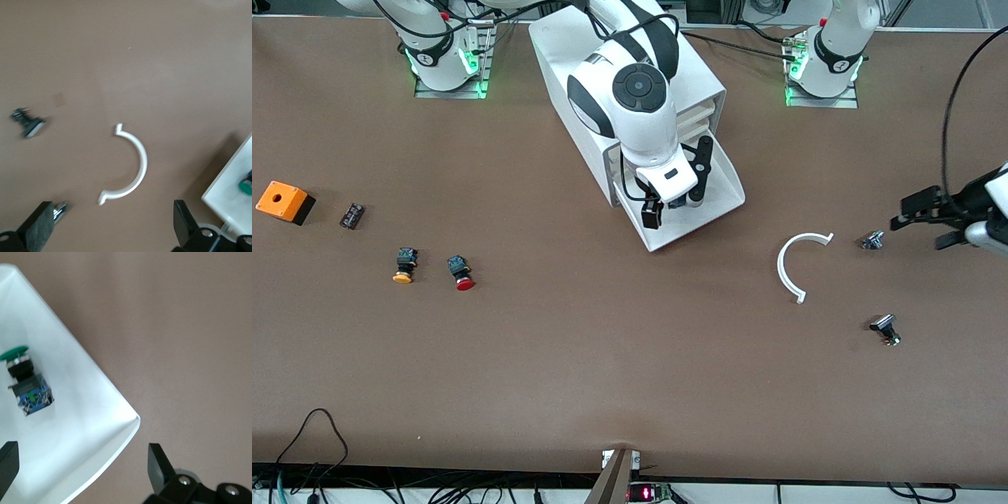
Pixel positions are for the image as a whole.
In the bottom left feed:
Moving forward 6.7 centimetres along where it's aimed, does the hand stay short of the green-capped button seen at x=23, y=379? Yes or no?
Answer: yes
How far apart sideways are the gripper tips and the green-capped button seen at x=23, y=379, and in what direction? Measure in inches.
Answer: left by 3.1
